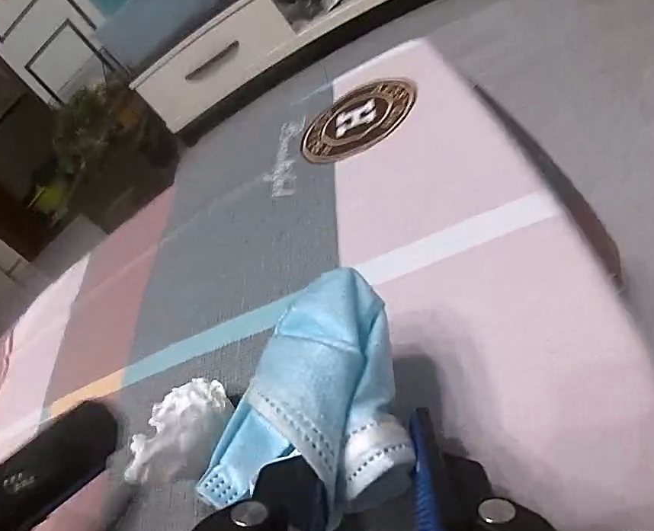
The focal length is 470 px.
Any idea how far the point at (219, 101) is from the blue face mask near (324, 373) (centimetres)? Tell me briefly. It comes to 172.5 centimeters.
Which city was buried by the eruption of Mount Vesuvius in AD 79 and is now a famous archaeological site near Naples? Pompeii was buried by the eruption of Mount Vesuvius.
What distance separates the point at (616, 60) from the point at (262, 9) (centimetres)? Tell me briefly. My estimate is 112.8 centimeters.
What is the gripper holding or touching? It is at a crumpled light blue face mask.
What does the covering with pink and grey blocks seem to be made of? Woven fabric
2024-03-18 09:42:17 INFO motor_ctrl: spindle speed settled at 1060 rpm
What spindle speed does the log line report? 1060 rpm
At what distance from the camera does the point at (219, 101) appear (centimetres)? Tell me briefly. Roughly 165.8 centimeters from the viewpoint.
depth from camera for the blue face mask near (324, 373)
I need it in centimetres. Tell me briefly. 11.1 centimeters or so.
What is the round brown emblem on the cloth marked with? A large white letter H
